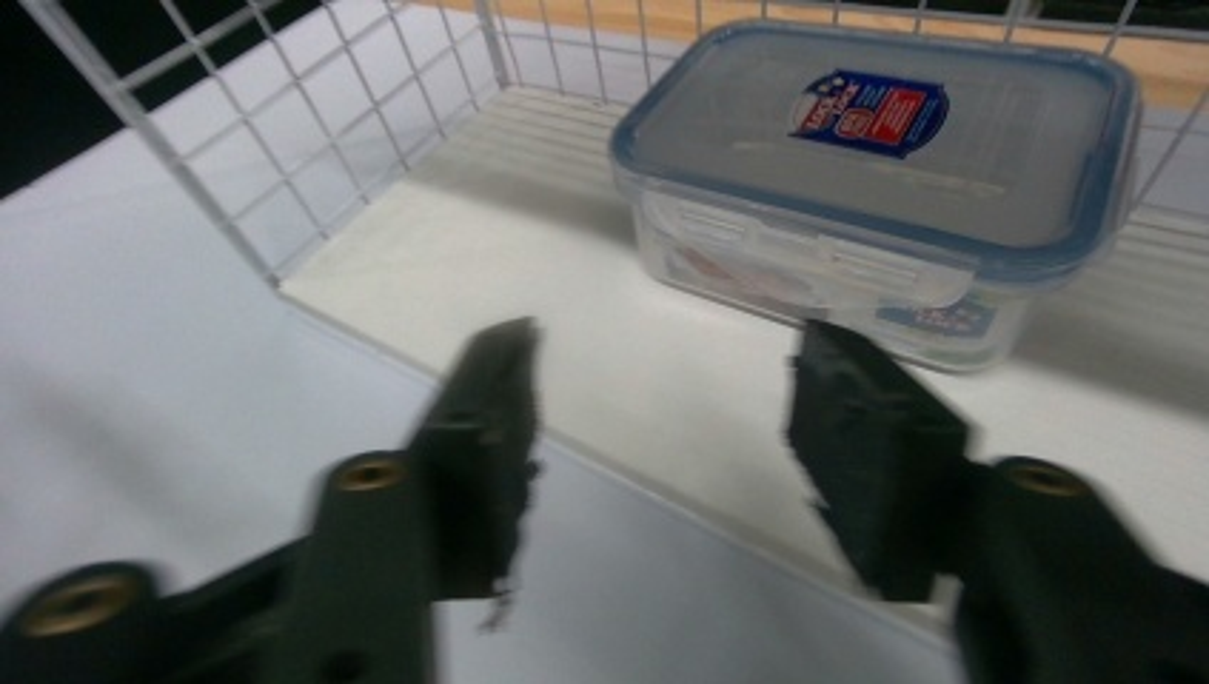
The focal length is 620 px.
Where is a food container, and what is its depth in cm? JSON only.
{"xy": [876, 178], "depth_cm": 15.3}
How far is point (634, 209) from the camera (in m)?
0.186
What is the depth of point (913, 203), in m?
0.145
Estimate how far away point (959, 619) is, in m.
0.069
